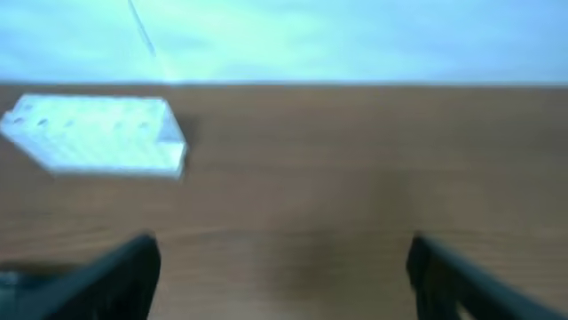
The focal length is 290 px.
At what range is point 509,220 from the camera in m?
0.360

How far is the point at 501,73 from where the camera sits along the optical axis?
0.481 meters

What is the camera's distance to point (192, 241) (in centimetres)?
34.6

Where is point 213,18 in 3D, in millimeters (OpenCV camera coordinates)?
(-97, -203, 407)

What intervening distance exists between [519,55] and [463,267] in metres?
0.535

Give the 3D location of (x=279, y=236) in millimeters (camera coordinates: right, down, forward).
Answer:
(-4, 89, 349)

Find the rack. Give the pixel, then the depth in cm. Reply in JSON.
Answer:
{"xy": [98, 133], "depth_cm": 33.4}

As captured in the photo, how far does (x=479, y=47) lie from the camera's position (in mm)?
442

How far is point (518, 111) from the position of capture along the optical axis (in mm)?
470

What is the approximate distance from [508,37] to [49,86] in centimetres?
74.4

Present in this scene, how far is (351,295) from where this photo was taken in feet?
1.019

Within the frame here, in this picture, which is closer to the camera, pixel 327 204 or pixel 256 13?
pixel 327 204

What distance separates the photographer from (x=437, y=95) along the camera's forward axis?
1.608ft

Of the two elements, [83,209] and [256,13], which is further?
[256,13]

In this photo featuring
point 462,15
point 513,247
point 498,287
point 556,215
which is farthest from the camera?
point 462,15

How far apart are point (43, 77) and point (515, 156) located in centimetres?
76.0

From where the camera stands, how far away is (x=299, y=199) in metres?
0.378

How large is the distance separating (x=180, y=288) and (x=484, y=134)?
47.3 centimetres
